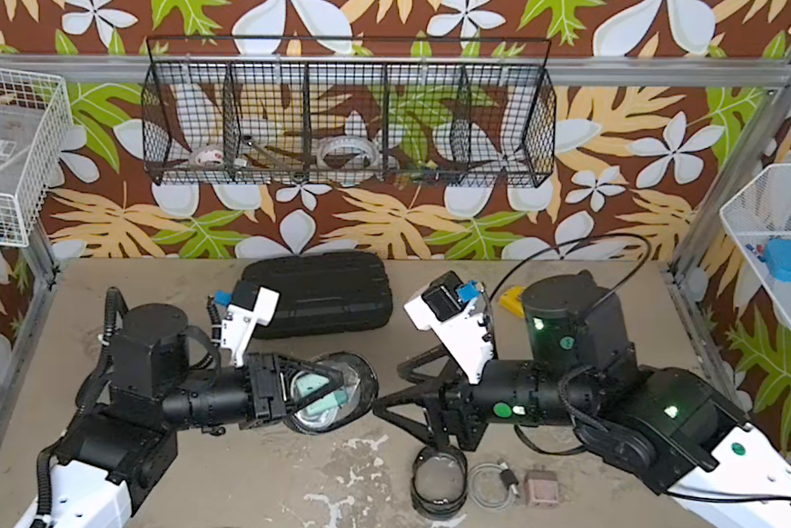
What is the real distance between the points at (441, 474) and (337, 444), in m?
0.160
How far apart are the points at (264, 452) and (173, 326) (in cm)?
45.3
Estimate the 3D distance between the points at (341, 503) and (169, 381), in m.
0.429
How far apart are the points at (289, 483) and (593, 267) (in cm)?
70.3
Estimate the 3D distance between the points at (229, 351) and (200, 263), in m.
0.619
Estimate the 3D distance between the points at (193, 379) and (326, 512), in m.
0.389
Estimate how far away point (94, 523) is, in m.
0.506
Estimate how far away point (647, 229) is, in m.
1.222
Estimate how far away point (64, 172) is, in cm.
111.4
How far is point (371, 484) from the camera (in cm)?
96.1
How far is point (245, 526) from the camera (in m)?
0.921
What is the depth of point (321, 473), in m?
0.973
